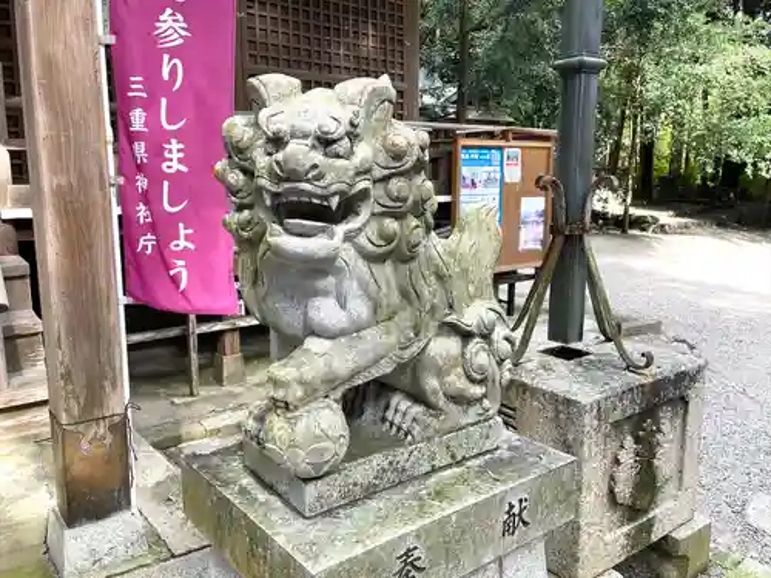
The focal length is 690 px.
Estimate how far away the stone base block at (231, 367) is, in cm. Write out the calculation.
Edge pixels: (229, 354), (229, 385)
True size ≈ 26.1 cm
Apparent size = 385 - 354 = 31 px
Depth = focal length · true size / apparent size = 690 · 26.1 / 31 = 580.9 cm
